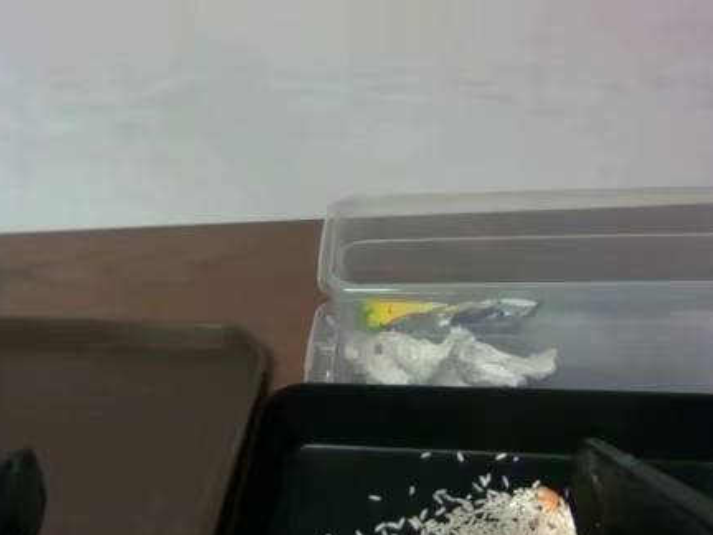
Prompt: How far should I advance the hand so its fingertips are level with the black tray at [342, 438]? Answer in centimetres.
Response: about 18.0 centimetres

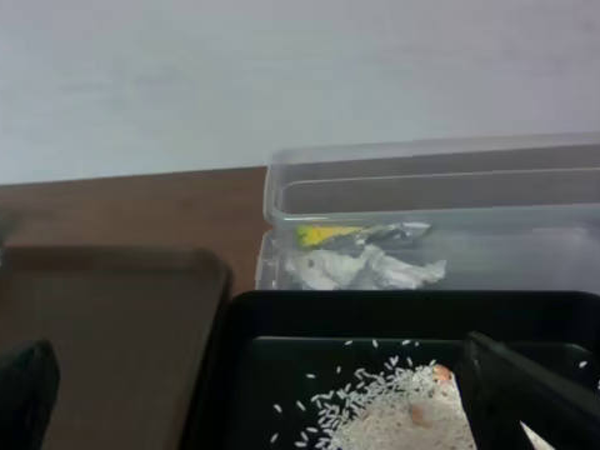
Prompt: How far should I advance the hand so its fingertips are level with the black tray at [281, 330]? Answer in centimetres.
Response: about 18.1 centimetres

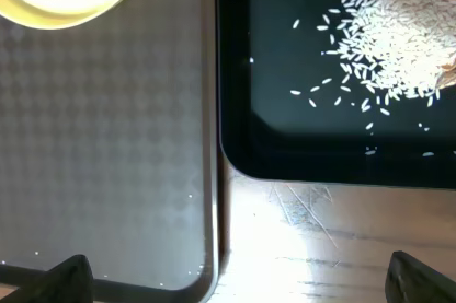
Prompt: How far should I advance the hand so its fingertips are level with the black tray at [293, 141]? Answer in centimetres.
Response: about 15.3 centimetres

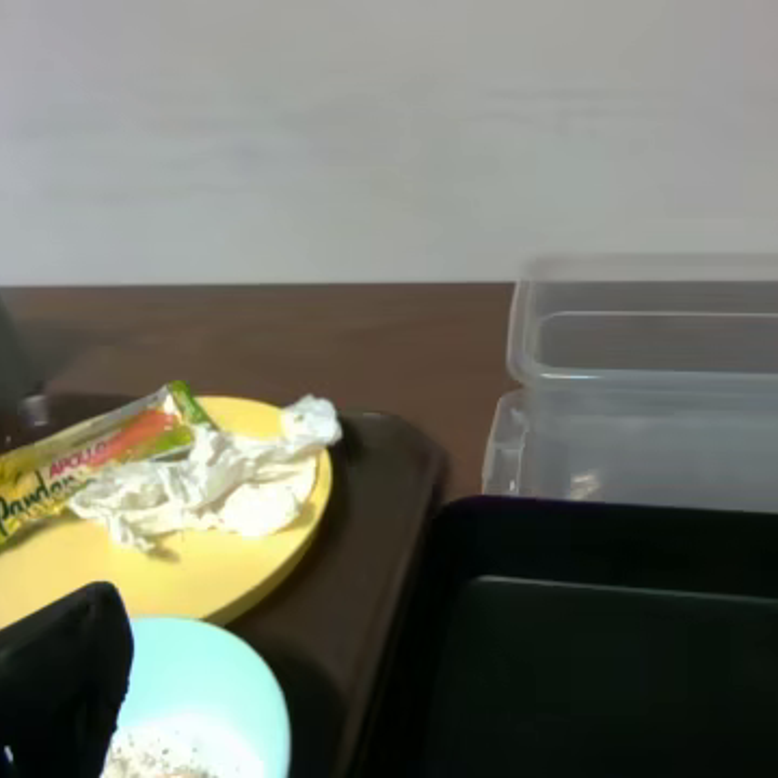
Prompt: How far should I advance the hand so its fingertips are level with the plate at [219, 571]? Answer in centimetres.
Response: about 18.6 centimetres

